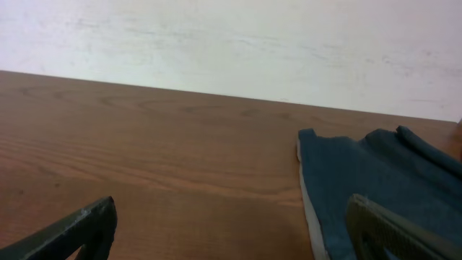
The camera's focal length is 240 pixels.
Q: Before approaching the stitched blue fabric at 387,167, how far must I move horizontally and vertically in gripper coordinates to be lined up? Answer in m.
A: right 0.247 metres, down 0.135 metres
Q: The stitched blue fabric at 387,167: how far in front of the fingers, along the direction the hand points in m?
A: about 0.237 metres
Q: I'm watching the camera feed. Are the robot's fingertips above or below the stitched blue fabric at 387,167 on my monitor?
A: below
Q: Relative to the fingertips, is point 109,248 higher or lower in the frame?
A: lower
